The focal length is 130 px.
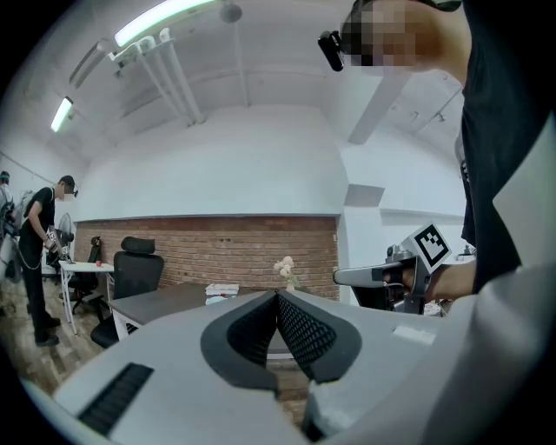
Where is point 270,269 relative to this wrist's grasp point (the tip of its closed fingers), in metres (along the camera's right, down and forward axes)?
(-0.071, 0.376, 1.065)

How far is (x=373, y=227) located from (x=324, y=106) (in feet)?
5.793

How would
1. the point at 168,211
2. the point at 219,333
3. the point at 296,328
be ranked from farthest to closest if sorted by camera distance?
the point at 168,211 → the point at 296,328 → the point at 219,333

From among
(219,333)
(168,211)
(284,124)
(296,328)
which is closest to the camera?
(219,333)

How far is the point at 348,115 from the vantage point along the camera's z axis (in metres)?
1.001

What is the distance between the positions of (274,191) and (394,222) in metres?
1.354

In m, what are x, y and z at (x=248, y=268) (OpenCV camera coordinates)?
(-0.266, 0.417, 1.174)

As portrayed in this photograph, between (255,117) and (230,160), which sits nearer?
(230,160)

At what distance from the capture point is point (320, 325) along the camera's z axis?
2.28 inches

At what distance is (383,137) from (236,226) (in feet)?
7.244

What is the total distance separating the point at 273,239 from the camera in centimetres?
124.0

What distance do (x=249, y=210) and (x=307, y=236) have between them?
60.1 centimetres

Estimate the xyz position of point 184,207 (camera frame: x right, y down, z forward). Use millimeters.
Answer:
(-934, -163, 1161)

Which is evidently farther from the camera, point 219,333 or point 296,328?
point 296,328

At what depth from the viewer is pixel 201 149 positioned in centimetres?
133.1

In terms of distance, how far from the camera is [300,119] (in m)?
1.460

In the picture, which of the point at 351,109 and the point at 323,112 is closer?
the point at 351,109

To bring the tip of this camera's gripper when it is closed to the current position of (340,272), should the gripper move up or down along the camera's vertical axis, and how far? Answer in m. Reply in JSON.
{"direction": "down", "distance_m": 0.025}

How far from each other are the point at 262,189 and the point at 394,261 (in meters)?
1.144

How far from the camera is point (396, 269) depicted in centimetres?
14.9

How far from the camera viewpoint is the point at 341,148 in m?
1.092

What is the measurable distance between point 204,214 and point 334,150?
1.429 m

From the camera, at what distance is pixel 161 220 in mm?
1268

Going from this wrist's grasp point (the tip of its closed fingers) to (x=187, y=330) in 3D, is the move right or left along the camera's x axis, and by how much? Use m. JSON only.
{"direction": "left", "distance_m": 0.051}

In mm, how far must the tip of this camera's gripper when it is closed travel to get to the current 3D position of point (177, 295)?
1068

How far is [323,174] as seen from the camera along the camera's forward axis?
1242 millimetres

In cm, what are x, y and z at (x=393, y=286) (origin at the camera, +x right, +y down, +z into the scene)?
(17.9, 9.7, 15.1)
